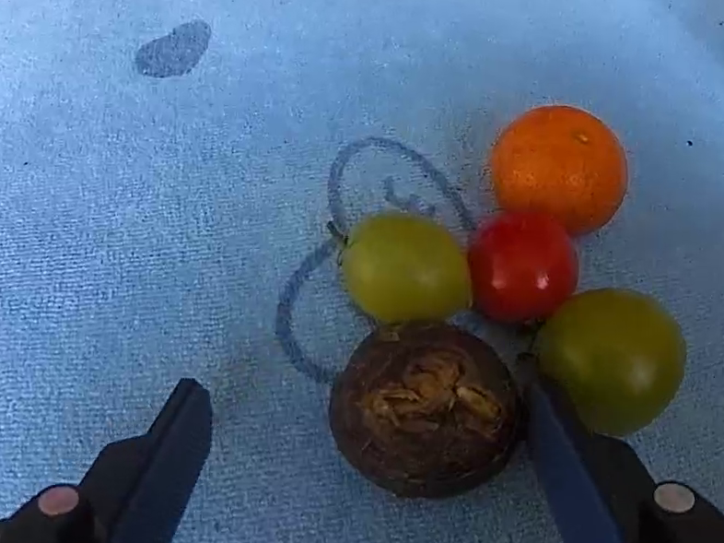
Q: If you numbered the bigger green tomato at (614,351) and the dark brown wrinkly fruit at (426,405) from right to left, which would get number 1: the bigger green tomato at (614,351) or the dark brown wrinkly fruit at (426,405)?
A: the bigger green tomato
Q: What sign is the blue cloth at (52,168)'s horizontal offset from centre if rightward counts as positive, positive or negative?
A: negative
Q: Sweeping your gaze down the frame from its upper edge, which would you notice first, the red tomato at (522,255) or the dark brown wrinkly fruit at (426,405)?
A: the red tomato
